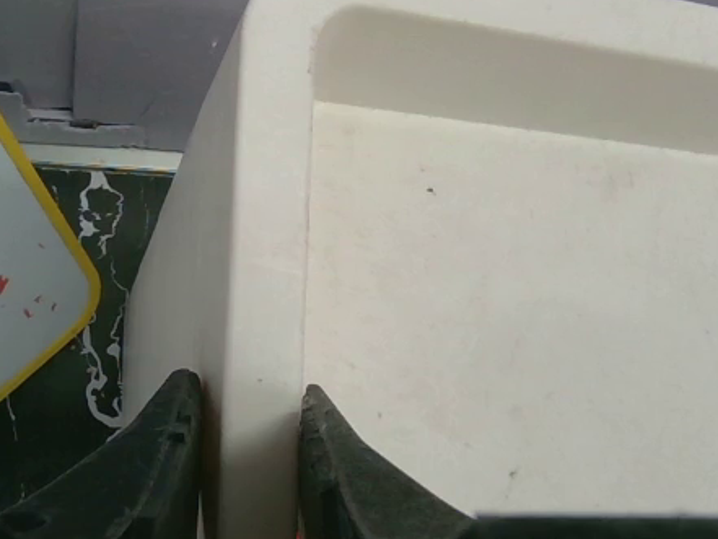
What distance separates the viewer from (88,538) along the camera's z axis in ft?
0.211

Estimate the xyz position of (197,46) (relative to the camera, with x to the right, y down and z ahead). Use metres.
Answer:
(-0.077, -0.106, 0.333)

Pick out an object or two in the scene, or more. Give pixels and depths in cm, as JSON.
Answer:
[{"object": "white drawer box", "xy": [251, 205], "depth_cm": 12.5}]

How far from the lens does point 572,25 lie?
6.13 inches

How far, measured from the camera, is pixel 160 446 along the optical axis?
0.321 feet

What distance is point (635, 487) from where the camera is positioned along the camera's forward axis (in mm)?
185

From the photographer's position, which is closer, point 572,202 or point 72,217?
point 572,202

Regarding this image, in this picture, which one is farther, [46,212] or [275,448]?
[46,212]

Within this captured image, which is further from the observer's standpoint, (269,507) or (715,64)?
(715,64)

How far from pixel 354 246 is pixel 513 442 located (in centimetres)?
6.1

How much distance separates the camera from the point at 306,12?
0.135 meters

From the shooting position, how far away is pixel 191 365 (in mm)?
146

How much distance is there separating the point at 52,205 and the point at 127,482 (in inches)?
9.54

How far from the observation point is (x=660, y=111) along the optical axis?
187 millimetres

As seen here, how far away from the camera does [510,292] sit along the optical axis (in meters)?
0.182

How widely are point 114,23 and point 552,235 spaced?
0.228 metres

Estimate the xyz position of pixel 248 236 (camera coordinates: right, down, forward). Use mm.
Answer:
(-20, -6, 124)
